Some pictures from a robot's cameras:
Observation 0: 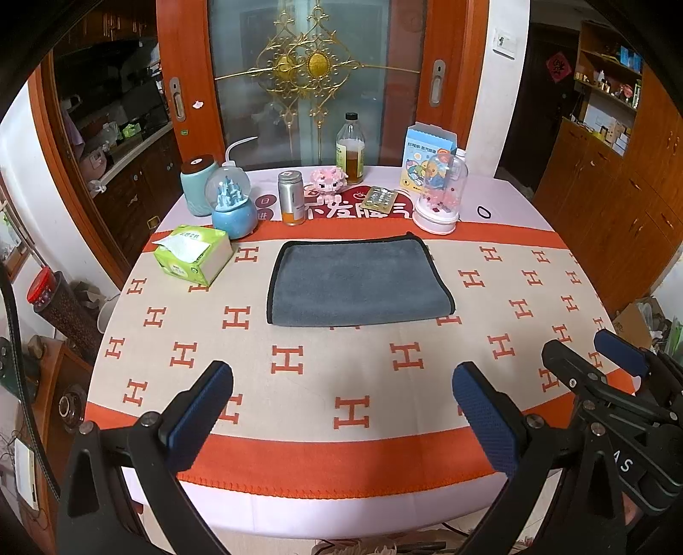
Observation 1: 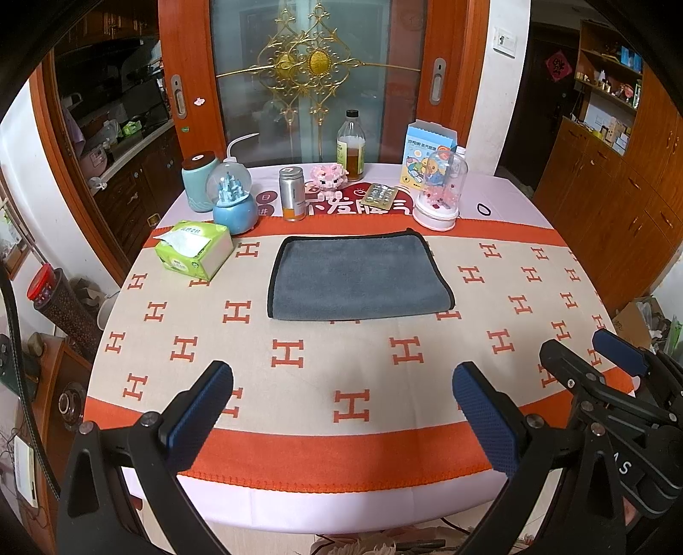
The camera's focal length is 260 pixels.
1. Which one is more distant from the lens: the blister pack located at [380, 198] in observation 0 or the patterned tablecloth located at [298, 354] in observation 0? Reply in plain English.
The blister pack is farther.
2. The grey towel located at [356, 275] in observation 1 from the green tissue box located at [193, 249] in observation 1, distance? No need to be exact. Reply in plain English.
approx 29 cm
